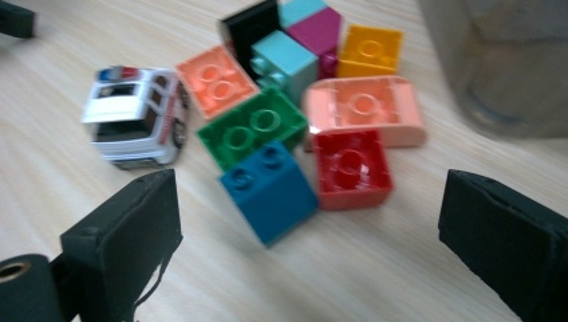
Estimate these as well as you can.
So how far away from us is point (131, 153) in this picture? Tell me briefly.
Answer: 153 mm, roughly.
So how far away from us is point (279, 191) in this picture? Tell me briefly.
Answer: 126 mm, roughly.
So how far away from us is point (307, 290) in this picture? Tell me briefly.
Answer: 128 mm, roughly.
So how far away from us is point (162, 24) in this picture? Tell me briefly.
Answer: 228 mm, roughly.
